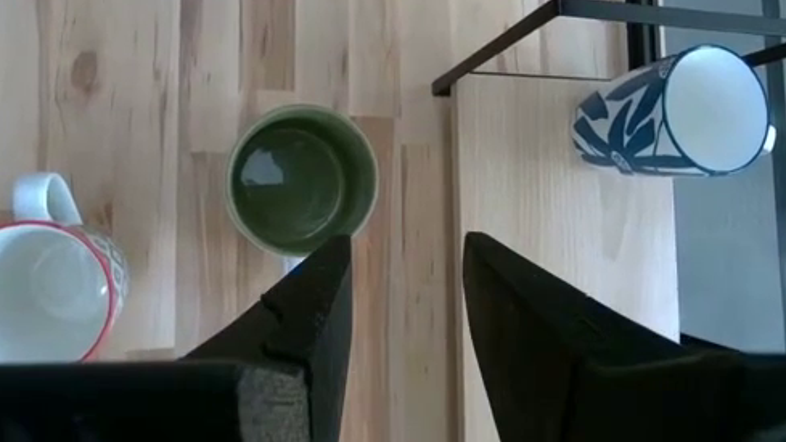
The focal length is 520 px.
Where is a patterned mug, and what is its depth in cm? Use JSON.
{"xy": [672, 122], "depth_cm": 31.4}
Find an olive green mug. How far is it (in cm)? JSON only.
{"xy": [301, 179], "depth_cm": 40.4}
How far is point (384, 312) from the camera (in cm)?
41.9
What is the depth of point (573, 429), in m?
0.06
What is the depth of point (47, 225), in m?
0.27
